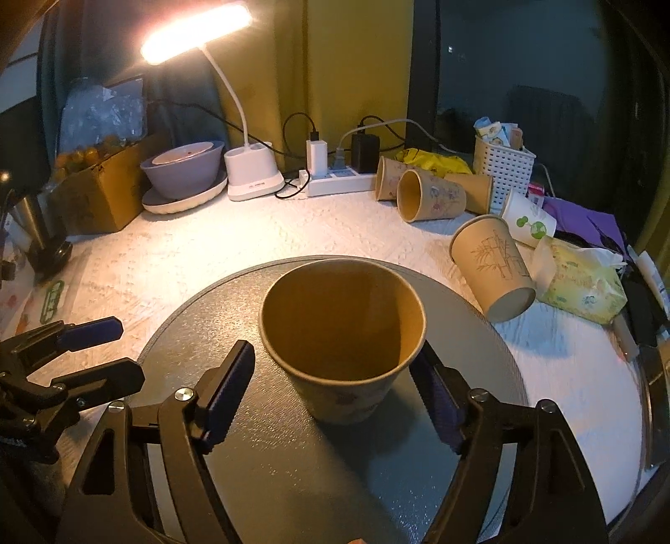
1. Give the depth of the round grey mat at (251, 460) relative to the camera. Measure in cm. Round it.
12 cm.
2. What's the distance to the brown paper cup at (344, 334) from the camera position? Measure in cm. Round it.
16 cm.
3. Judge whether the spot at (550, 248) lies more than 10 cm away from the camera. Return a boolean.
True
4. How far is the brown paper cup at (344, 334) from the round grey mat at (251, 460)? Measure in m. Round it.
0.10 m.
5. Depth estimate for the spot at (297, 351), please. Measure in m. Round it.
0.14 m.
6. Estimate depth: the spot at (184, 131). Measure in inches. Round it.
17 in.
